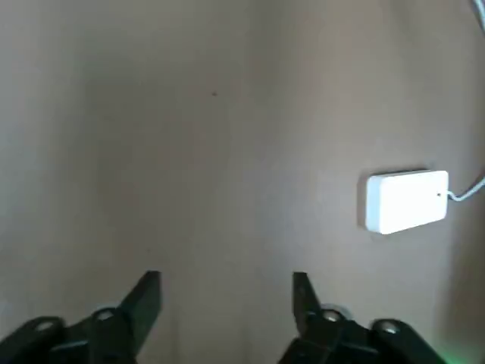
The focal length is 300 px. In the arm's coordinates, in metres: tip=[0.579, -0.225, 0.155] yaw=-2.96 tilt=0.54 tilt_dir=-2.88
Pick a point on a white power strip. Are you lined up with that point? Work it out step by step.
White power strip: pixel (405, 200)
Spot straight below the gripper: (156, 226)
Error right in the picture ≈ 0.376 m
Error up in the picture ≈ 0.001 m
Picture right, in the arm's axes = (cos(yaw), sin(yaw)) = (cos(-2.96), sin(-2.96)) = (-0.984, -0.181)
Picture up, in the arm's axes = (-sin(yaw), cos(yaw)) = (0.181, -0.984)
Move = error right × picture right + error up × picture up = 0.376 × (-0.984, -0.181) + 0.001 × (0.181, -0.984) = (-0.370, -0.069) m
Target = tip + move = (0.579, -0.225) + (-0.370, -0.069) = (0.209, -0.294) m
Length of the move = √((-0.370)² + (-0.069)²) = 0.376 m
Lined up (within 0.02 m)? 0.376 ≥ 0.02, so no
